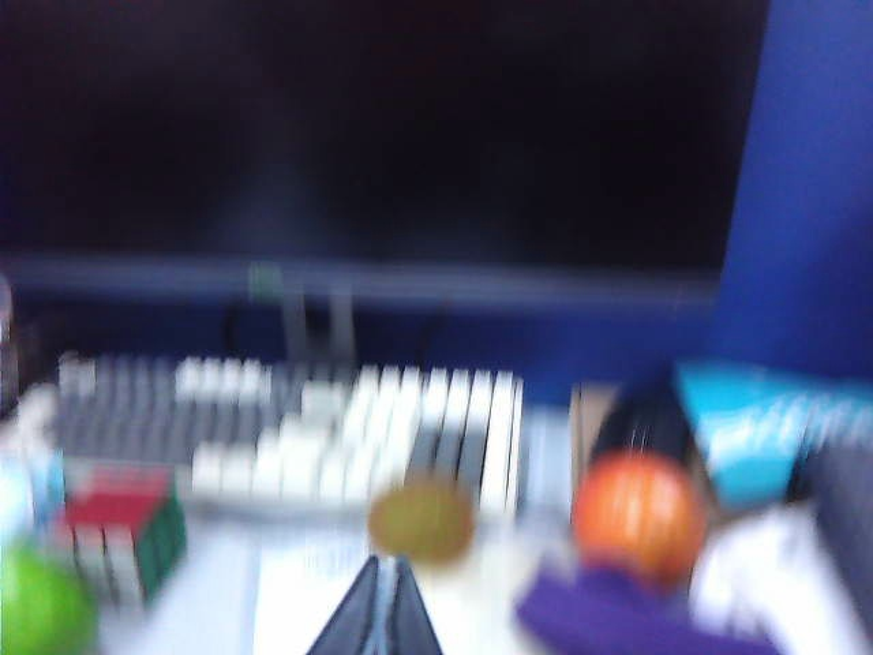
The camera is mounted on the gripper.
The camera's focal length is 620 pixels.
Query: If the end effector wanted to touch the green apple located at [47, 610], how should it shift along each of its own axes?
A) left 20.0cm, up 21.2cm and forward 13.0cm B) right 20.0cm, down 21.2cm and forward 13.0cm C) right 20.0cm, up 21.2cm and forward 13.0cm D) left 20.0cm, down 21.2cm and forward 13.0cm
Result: D) left 20.0cm, down 21.2cm and forward 13.0cm
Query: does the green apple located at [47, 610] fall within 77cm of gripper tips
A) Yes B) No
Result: A) Yes
